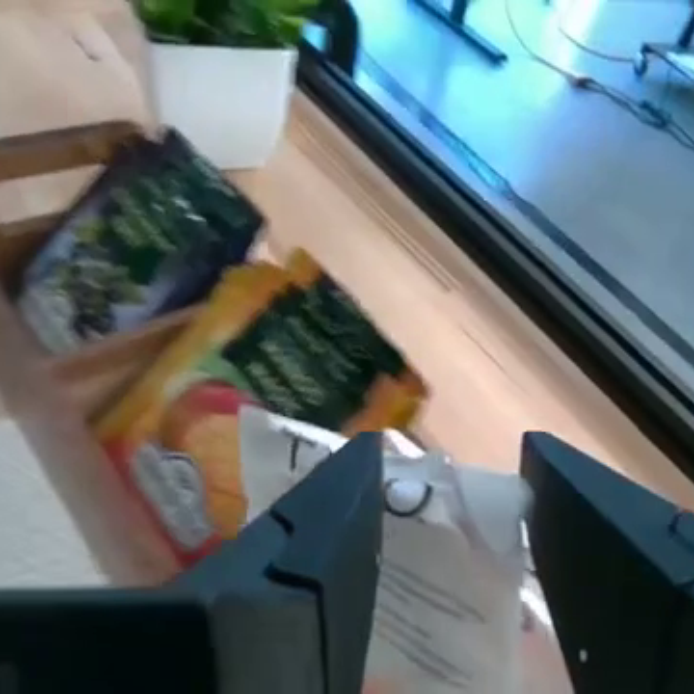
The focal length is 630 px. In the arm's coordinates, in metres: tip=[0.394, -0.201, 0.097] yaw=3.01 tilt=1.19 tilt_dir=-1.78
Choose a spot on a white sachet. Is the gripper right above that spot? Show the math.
White sachet: pixel (438, 560)
Spot straight below the gripper: (364, 678)
Gap right in the image ≈ -0.005 m (as if seen from straight overhead; perspective puts the point's pixel right of the landing spot)
Gap up in the image ≈ -0.019 m (as if seen from straight overhead; perspective puts the point's pixel above the landing spot)
Image right, in the arm's axes = (cos(yaw), sin(yaw)) = (cos(3.01), sin(3.01)) = (-0.991, 0.131)
Image up, in the arm's axes = (-sin(yaw), cos(yaw)) = (-0.131, -0.991)
Move = gap right × image right + gap up × image up = -0.005 × (-0.991, 0.131) + (-0.019) × (-0.131, -0.991) = (0.007, 0.018) m
New position = tip + move = (0.394, -0.201) + (0.007, 0.018) = (0.401, -0.183) m
Distance to move = √(0.007² + 0.018²) = 0.019 m
Lined up (within 0.02 m)? 0.019 < 0.02, so yes
